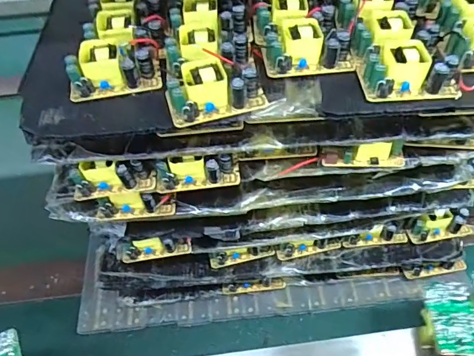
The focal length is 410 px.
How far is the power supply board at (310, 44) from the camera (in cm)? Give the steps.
Edge pixels: (265, 71), (354, 63)
Real span ≈ 6.3 cm
Apparent span = sqrt((354 - 265)^2 + (71 - 63)^2) = 89 px
Depth = focal length * real span / apparent span = 410 * 6.3 / 89 = 29.0 cm
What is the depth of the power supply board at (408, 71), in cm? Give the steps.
Edge pixels: (357, 75), (456, 71)
Real span ≈ 6.7 cm
Apparent span = sqrt((456 - 357)^2 + (75 - 71)^2) = 99 px
Depth = focal length * real span / apparent span = 410 * 6.7 / 99 = 27.7 cm
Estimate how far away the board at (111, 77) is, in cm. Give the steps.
Edge pixels: (65, 71), (160, 56)
Real span ≈ 6.8 cm
Apparent span = sqrt((160 - 65)^2 + (71 - 56)^2) = 96 px
Depth = focal length * real span / apparent span = 410 * 6.8 / 96 = 29.0 cm
